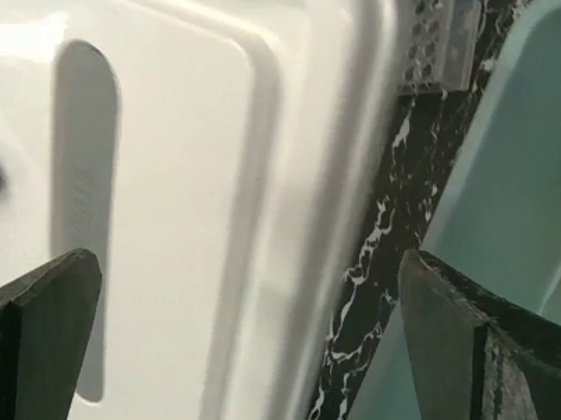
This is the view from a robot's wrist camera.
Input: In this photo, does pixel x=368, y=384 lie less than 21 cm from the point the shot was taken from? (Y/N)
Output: N
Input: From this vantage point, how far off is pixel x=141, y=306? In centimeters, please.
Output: The depth is 23.6 cm.
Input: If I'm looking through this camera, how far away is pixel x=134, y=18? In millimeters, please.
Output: 196 mm or so.
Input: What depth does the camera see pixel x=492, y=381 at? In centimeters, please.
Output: Roughly 8.8 cm from the viewpoint.
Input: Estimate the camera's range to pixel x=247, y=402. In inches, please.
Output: Roughly 8.2 in.
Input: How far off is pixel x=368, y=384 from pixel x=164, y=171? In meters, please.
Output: It comes to 0.188 m.
